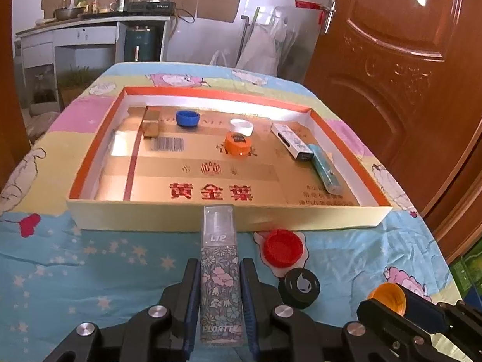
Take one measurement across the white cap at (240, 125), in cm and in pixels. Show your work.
Physical size ≈ 3.0 cm
Edges: (230, 122), (252, 130)
Size in the image = √((252 − 230)² + (130 − 122)²) = 23 px
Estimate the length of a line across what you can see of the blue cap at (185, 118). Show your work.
Physical size ≈ 3.0 cm
Edges: (175, 117), (199, 120)
Size in the image = √((199 − 175)² + (120 − 117)²) = 24 px
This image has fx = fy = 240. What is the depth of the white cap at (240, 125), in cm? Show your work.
Distance from the camera = focal length × physical size / size in the image = 240 × 3.0 / 23 = 31.3 cm
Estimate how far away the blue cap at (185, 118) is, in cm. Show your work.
Distance from the camera = focal length × physical size / size in the image = 240 × 3.0 / 24 = 30.0 cm
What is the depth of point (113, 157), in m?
0.22
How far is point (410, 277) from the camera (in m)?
0.19
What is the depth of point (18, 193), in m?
0.17
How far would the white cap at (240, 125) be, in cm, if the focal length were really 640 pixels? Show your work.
Distance from the camera = focal length × physical size / size in the image = 640 × 3.0 / 23 = 83.5 cm
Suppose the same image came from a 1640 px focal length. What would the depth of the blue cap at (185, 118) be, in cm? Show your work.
Distance from the camera = focal length × physical size / size in the image = 1640 × 3.0 / 24 = 205.0 cm
